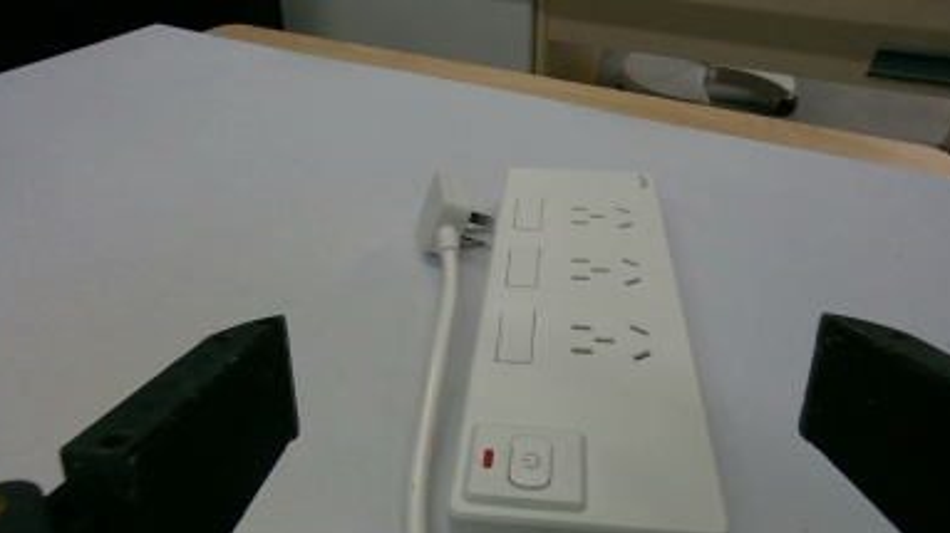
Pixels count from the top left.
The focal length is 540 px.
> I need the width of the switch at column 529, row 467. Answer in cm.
1.3
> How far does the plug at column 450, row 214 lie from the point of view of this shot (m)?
0.271
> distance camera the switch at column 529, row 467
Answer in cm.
17.1
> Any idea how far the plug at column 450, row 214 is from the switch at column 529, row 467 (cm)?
14.3
